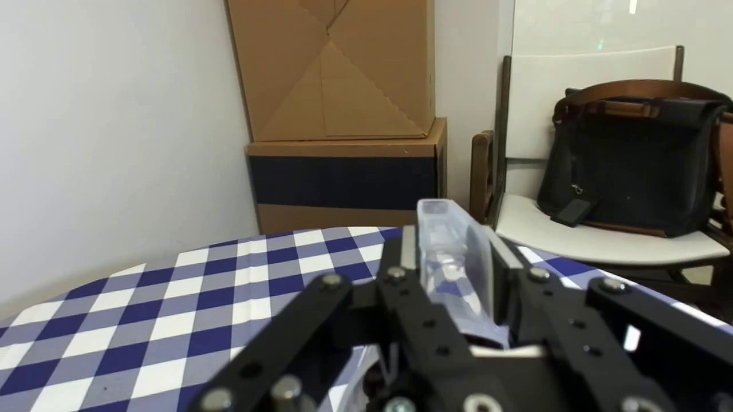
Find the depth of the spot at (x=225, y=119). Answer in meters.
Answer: 1.091 m.
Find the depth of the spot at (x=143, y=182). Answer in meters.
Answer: 0.845 m.
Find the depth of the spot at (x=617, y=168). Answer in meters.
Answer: 1.131 m.
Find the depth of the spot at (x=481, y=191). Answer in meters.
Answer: 1.111 m.
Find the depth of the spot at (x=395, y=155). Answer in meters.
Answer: 1.082 m.
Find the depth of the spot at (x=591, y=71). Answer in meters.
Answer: 1.323 m.
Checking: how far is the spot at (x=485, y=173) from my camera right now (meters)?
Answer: 1.074 m.
